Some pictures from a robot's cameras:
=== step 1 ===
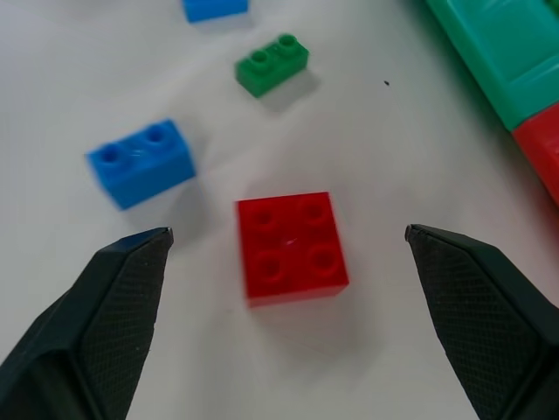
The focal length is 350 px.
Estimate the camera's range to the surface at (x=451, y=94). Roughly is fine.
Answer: Judging by eye, the surface at (x=451, y=94) is 17 centimeters from the camera.
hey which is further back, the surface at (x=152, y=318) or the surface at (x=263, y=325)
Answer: Of the surface at (x=152, y=318) and the surface at (x=263, y=325), the camera is farther from the surface at (x=263, y=325).
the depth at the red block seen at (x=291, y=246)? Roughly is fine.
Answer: The estimated depth of the red block seen at (x=291, y=246) from the camera is 11 centimeters.
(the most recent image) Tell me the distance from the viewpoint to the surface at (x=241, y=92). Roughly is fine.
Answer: The surface at (x=241, y=92) sits 17 centimeters from the camera.
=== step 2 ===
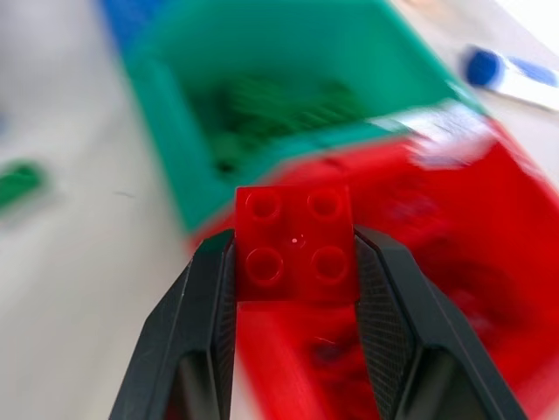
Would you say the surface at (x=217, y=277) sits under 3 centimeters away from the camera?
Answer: no
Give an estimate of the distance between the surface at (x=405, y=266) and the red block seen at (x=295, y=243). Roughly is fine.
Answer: Straight-line distance, the surface at (x=405, y=266) to the red block seen at (x=295, y=243): 3 centimeters.
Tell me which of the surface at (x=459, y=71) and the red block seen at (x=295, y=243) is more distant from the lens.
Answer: Between the surface at (x=459, y=71) and the red block seen at (x=295, y=243), the object deeper in the scene is the surface at (x=459, y=71).
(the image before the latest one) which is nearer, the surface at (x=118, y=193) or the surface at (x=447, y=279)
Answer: Of the surface at (x=118, y=193) and the surface at (x=447, y=279), the camera is closer to the surface at (x=447, y=279).
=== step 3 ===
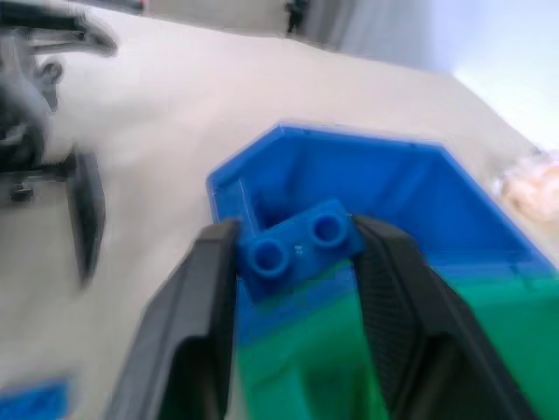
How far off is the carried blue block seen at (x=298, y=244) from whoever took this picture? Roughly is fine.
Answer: Measured from the camera, the carried blue block seen at (x=298, y=244) is 9 centimeters away.
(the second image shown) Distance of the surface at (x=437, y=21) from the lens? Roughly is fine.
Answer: From the lens, the surface at (x=437, y=21) is about 44 centimeters away.
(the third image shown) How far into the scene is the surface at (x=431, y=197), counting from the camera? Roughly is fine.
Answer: Measured from the camera, the surface at (x=431, y=197) is 26 centimeters away.
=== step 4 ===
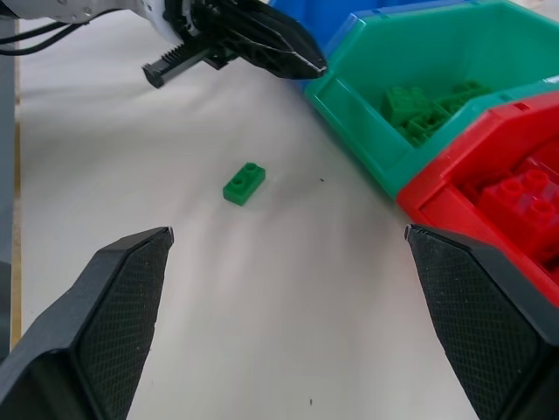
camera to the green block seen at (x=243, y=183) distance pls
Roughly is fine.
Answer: The estimated depth of the green block seen at (x=243, y=183) from the camera is 23 centimeters.
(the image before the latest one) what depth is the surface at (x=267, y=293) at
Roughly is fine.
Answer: The distance between the camera and the surface at (x=267, y=293) comes out to 9 centimeters.
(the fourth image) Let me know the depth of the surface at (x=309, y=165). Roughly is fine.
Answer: The surface at (x=309, y=165) is at a depth of 27 centimeters.
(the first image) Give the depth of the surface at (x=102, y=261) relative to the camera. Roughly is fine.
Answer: The surface at (x=102, y=261) is at a depth of 7 centimeters.
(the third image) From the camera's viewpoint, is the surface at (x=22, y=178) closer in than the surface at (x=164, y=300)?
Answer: no
